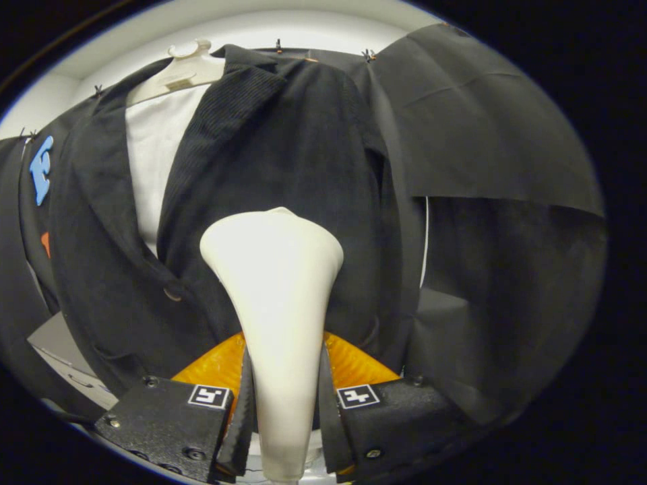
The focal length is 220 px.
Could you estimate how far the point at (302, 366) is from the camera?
around 9.7 cm

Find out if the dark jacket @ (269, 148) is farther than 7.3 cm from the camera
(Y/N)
Y

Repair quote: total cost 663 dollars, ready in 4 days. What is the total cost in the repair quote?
The total cost is 663 dollars.

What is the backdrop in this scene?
Dark fabric hung against pale walls

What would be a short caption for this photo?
Gripper holding a white object near a jacket

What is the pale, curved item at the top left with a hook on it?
It is a clothes hanger.

